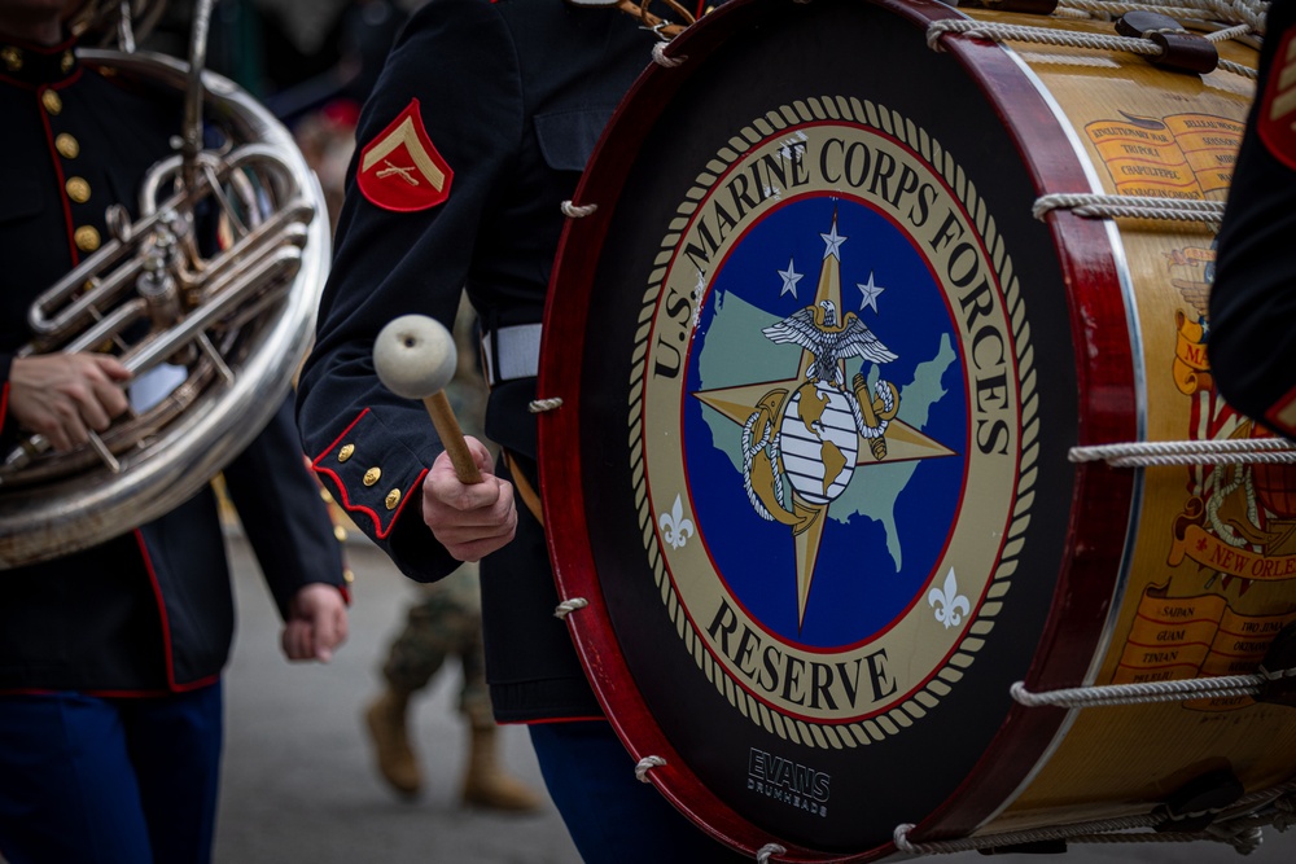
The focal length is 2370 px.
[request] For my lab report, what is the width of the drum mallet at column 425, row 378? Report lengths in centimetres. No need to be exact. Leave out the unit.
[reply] 6
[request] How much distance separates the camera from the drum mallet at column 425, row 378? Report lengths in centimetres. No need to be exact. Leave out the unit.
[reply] 207
